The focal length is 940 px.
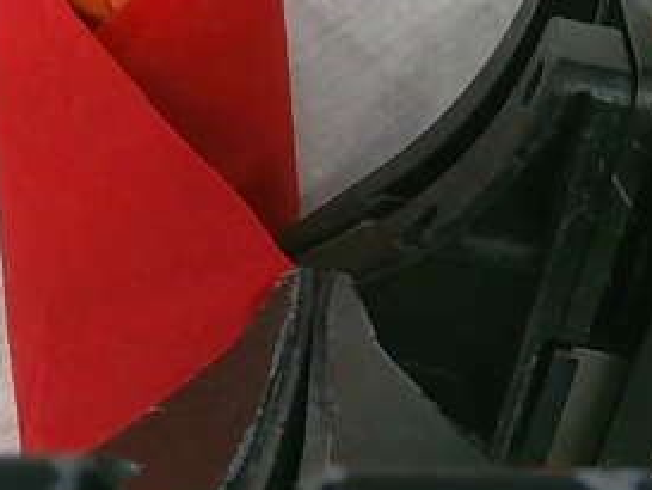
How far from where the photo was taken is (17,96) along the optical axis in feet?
0.655

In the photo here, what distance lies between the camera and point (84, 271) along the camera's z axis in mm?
193

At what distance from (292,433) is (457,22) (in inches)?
7.06

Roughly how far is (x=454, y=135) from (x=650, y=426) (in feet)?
0.210

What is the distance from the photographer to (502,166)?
14.5 cm

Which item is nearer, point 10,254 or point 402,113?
point 10,254

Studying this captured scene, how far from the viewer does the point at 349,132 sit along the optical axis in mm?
240

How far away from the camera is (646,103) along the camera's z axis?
13.3 cm

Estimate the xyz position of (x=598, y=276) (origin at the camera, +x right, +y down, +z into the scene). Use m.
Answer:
(0.043, 0.005, 0.149)

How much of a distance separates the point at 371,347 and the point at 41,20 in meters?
0.125

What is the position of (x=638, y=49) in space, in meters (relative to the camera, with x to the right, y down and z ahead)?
(0.048, -0.030, 0.141)

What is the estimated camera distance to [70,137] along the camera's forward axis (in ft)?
0.640

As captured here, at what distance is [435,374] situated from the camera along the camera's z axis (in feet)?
0.585

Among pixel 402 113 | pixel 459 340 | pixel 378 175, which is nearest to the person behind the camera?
pixel 459 340

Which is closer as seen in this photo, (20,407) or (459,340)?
(459,340)

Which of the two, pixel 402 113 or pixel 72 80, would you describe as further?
pixel 402 113

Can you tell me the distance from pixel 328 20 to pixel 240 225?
0.235 feet

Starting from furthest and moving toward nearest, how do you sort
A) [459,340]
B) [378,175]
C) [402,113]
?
[402,113], [378,175], [459,340]

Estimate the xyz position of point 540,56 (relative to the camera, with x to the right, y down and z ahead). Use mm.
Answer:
(34, -30, 146)

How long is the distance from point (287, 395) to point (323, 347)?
0.048 feet

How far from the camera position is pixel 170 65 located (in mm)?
202

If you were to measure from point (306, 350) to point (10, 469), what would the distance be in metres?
0.075

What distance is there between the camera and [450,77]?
0.246 m
